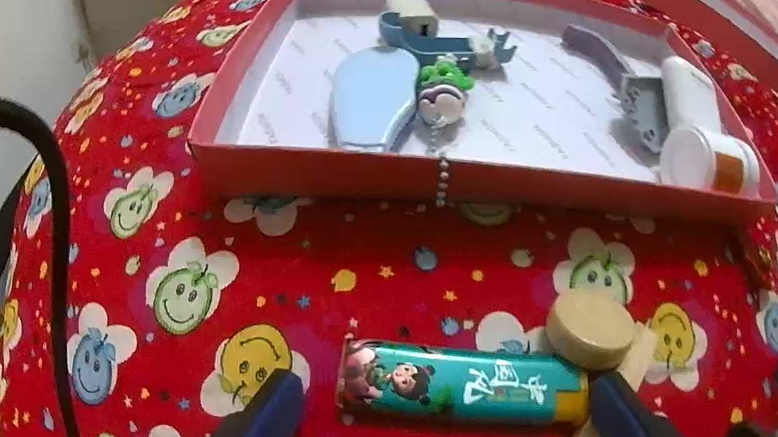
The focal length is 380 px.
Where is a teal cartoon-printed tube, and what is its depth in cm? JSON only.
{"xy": [461, 391], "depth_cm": 11.0}
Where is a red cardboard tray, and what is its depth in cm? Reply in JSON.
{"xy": [479, 182], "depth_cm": 13.2}
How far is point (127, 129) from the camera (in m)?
0.148
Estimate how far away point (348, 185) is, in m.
0.134
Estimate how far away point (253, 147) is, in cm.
11.2
